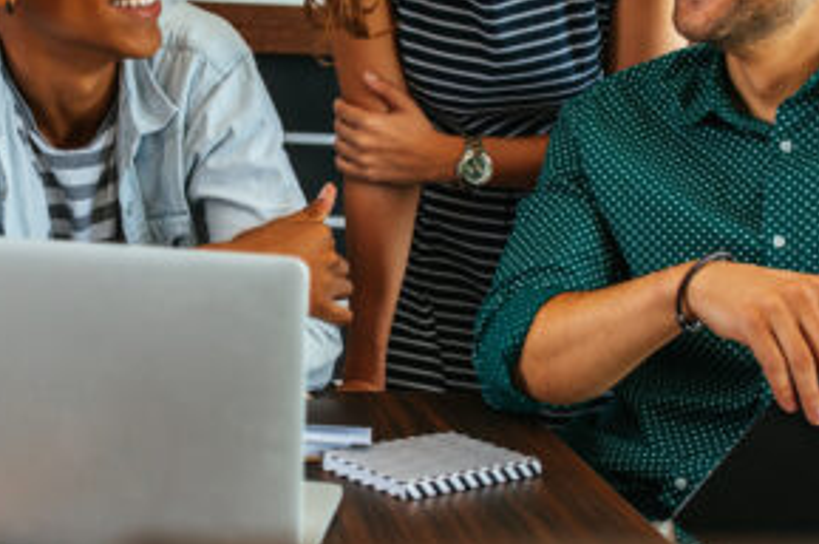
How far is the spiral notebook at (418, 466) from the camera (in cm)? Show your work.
Opposite edges: (321, 458), (541, 471)
Physical size ≈ 19.2 cm
Apparent size = √((541 − 321)² + (471 − 458)²) = 220 px
Focal length ≈ 1530 px
Depth = focal length × physical size / apparent size = 1530 × 19.2 / 220 = 133.5 cm
